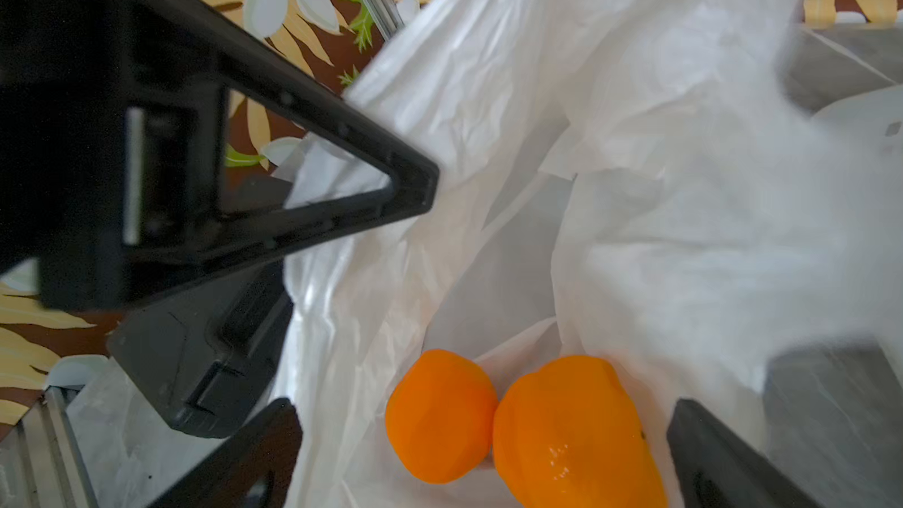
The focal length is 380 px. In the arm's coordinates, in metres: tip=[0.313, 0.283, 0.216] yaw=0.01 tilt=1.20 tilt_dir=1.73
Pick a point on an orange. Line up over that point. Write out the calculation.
Orange: at (441, 408)
Going straight down, the gripper lands at: (597, 502)
Gap right in the image ≈ -0.088 m
Gap up in the image ≈ 0.045 m
Image right, in the arm's axes = (cos(yaw), sin(yaw)) = (cos(0.01), sin(0.01)) = (1.000, 0.010)
Image up, in the arm's axes = (-sin(yaw), cos(yaw)) = (-0.010, 1.000)
Move = gap right × image right + gap up × image up = -0.088 × (1.000, 0.010) + 0.045 × (-0.010, 1.000) = (-0.088, 0.044) m
Target = tip + move = (0.313, 0.283) + (-0.088, 0.044) = (0.225, 0.327) m
Length of the move = √((-0.088)² + 0.044²) = 0.098 m
Lined up before moving (within 0.02 m)? 0.098 ≥ 0.02, so no
